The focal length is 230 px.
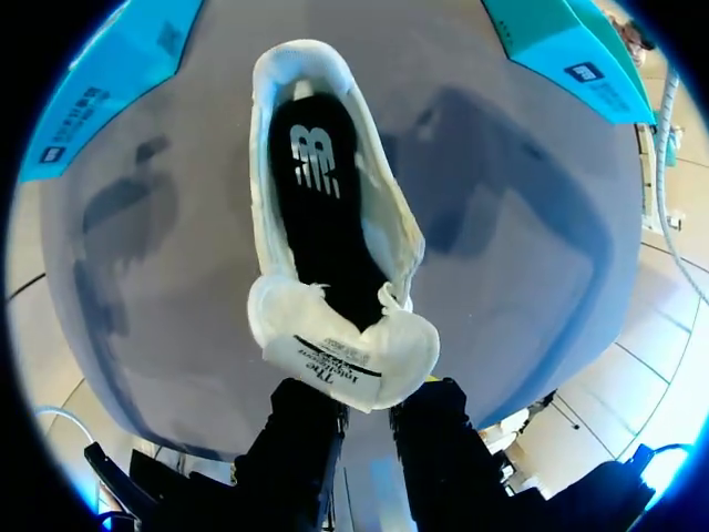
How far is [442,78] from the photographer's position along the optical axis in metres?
0.172

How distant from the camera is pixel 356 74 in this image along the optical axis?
162 millimetres

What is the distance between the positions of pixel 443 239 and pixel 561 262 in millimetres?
222

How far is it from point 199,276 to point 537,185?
405 millimetres

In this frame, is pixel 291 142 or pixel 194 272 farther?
pixel 194 272

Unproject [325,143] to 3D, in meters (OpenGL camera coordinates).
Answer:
(-0.031, 0.090, -0.143)

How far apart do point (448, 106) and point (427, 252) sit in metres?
0.156

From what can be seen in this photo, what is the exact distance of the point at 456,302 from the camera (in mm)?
250

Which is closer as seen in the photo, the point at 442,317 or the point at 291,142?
the point at 291,142

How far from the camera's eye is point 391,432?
1.010 feet

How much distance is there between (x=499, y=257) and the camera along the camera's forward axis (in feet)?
0.800

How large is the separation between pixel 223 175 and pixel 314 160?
100 millimetres

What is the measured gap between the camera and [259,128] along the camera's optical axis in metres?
0.096

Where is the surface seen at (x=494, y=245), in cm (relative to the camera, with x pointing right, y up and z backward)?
(14.1, 3.1, -23.8)

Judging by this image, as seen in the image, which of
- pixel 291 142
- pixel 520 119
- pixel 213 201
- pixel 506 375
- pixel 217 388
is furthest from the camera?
pixel 506 375

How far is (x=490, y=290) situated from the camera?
255mm

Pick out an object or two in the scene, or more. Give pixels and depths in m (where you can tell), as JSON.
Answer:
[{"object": "black insole", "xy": [321, 211], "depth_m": 0.163}, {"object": "tongue", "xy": [343, 349]}]

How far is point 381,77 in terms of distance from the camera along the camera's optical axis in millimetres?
166
